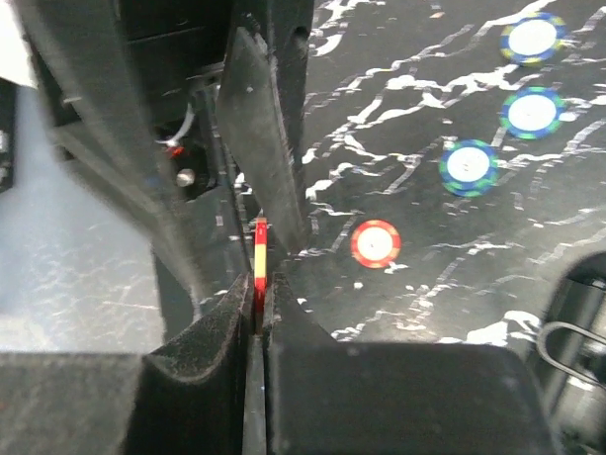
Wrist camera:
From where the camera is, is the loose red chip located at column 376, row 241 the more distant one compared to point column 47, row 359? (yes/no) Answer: Yes
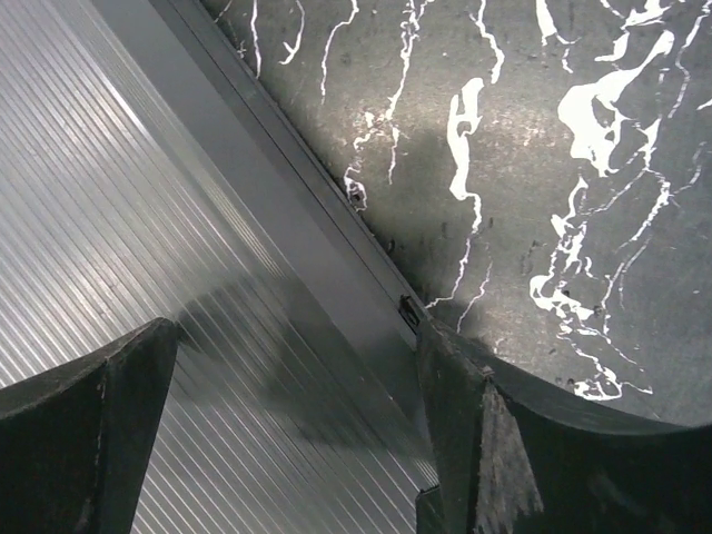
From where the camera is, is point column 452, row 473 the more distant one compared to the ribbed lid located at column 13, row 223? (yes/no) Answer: No
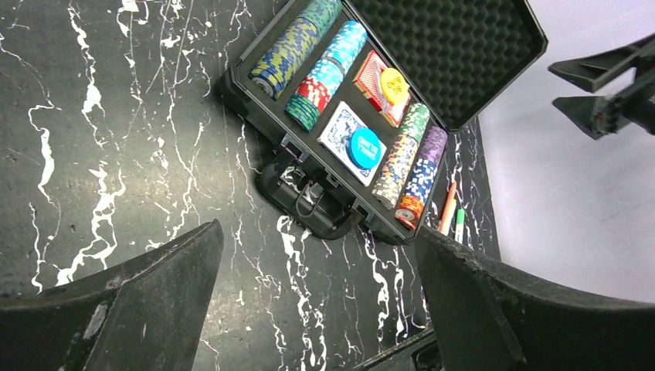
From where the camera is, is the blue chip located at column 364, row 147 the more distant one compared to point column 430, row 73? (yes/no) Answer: No
